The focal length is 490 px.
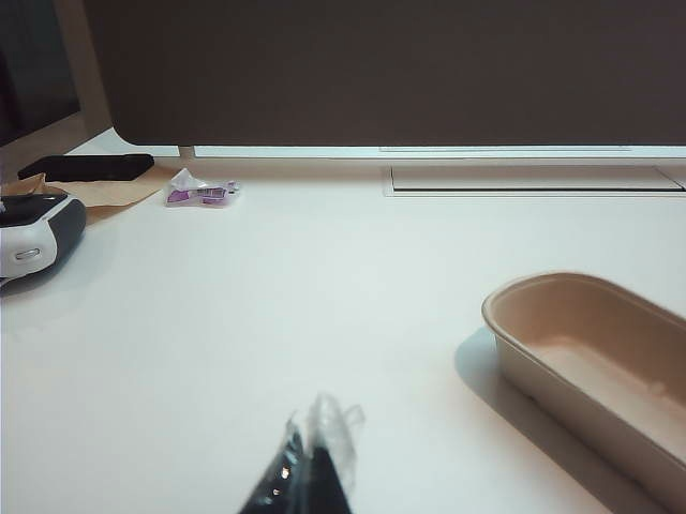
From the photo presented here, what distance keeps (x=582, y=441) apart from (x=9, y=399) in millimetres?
357

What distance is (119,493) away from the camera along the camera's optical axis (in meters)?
0.257

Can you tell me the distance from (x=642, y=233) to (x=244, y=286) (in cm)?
41.3

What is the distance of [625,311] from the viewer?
0.332 meters

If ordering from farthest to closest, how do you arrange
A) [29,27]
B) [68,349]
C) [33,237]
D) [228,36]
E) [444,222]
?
[29,27] → [228,36] → [444,222] → [33,237] → [68,349]

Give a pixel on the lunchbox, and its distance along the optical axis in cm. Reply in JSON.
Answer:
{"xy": [600, 365], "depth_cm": 33.6}

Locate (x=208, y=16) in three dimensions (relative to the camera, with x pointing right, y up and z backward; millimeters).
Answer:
(-187, 316, -639)

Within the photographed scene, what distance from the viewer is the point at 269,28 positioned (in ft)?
2.109

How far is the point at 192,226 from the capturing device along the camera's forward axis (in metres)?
0.544

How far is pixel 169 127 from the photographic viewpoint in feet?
2.380

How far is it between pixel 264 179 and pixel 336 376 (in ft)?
1.332

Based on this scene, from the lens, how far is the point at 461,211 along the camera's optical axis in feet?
1.874

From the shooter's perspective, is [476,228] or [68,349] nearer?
[68,349]

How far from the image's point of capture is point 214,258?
47.9 centimetres

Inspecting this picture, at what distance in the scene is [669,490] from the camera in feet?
0.755

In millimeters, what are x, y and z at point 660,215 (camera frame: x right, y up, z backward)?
(349, 48, -552)

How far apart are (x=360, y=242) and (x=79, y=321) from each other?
0.262m

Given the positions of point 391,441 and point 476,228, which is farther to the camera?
point 476,228

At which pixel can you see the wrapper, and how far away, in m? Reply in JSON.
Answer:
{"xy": [199, 191], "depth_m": 0.606}
